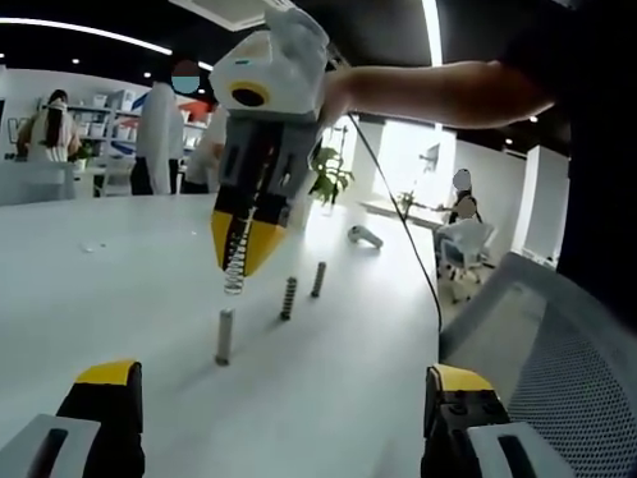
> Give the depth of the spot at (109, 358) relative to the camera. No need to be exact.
approx. 18 centimeters
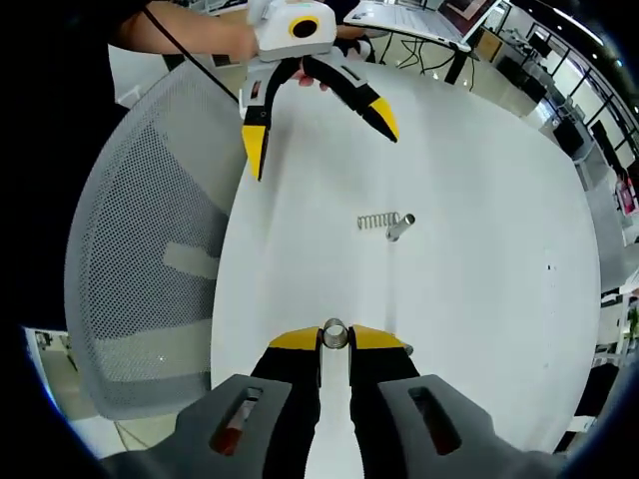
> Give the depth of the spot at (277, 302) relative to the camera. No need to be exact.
approx. 22 centimeters
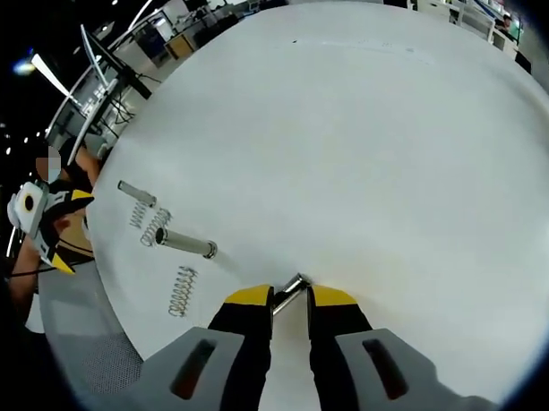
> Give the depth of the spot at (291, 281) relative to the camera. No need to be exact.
approx. 12 centimeters
